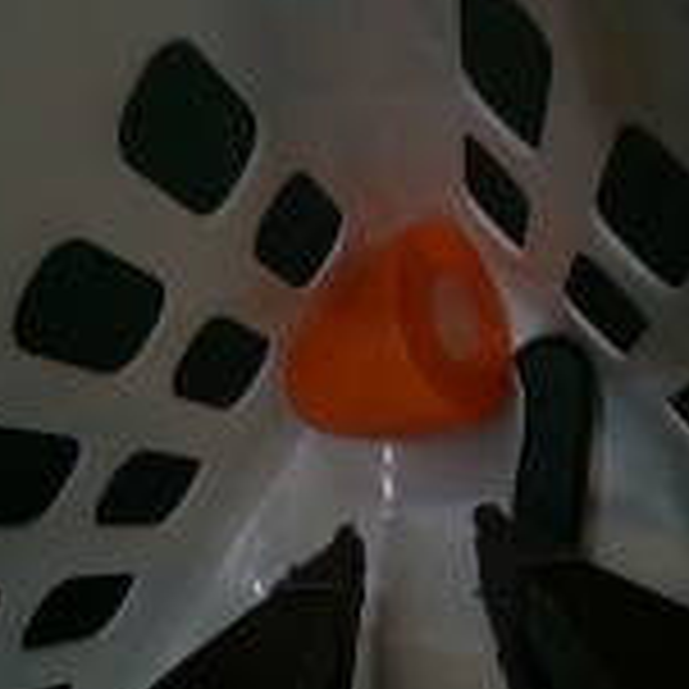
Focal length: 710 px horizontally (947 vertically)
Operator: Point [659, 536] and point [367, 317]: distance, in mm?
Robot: Around 75 mm
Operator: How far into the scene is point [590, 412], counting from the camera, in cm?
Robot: Around 15.6 cm
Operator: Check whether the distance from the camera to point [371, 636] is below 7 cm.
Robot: No
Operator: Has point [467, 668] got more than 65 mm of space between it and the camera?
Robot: Yes
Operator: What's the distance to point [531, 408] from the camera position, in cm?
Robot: Around 15.7 cm
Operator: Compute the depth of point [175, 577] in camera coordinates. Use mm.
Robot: Around 178 mm
